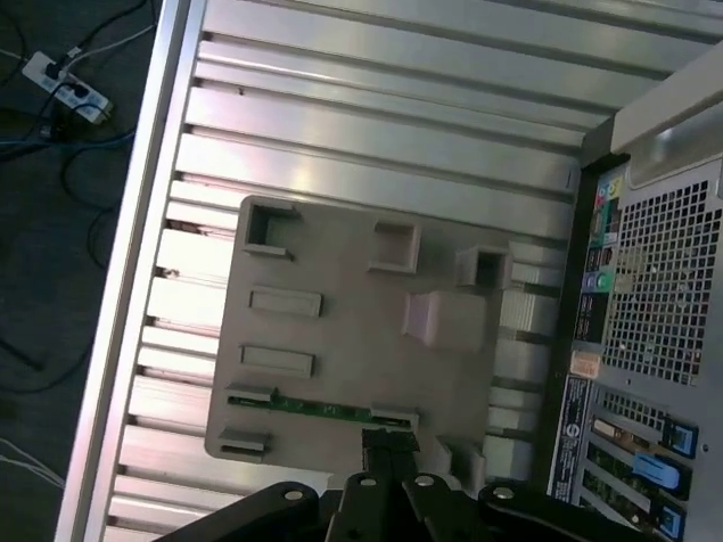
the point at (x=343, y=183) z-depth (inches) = 14.4
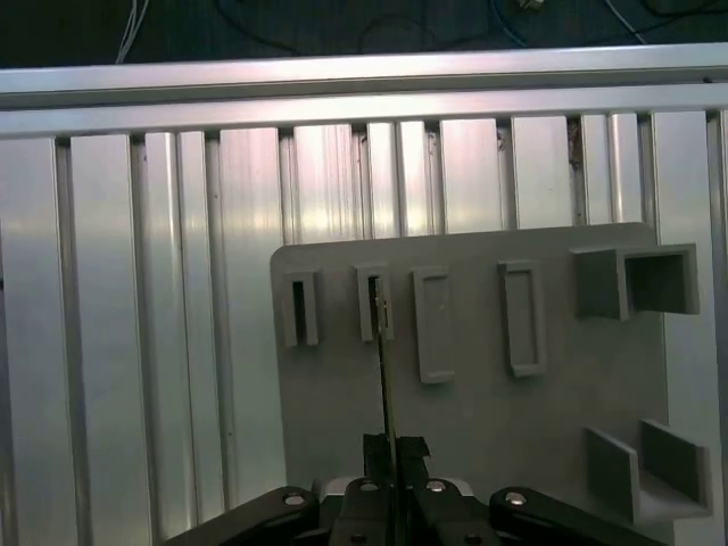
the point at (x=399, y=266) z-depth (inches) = 9.2
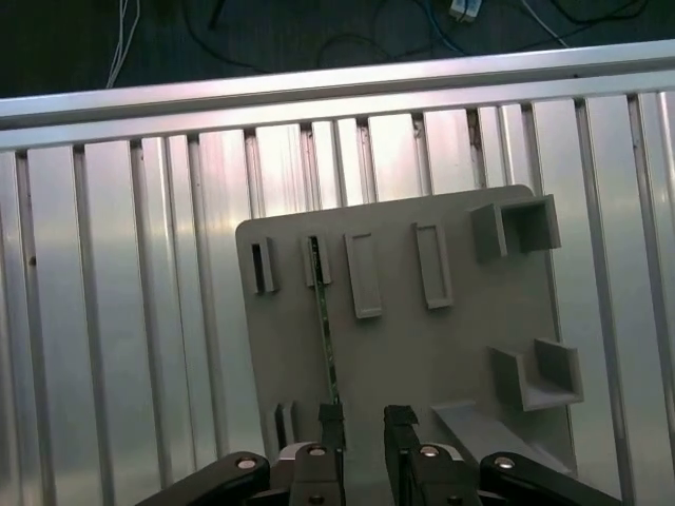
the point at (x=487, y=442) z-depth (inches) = 8.6
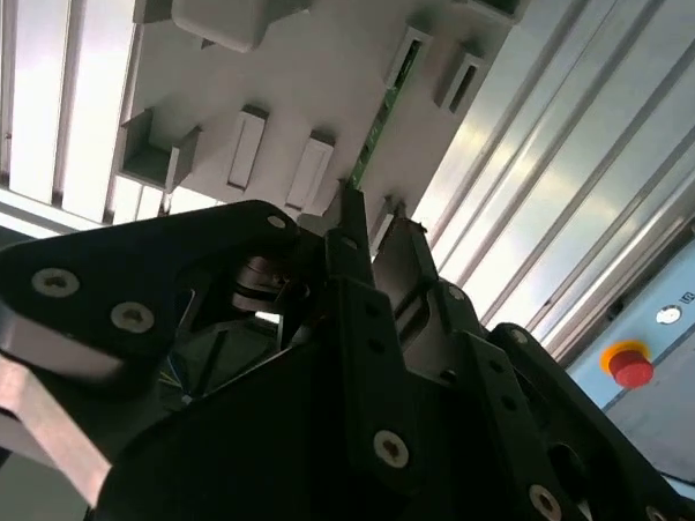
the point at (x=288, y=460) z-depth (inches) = 2.6
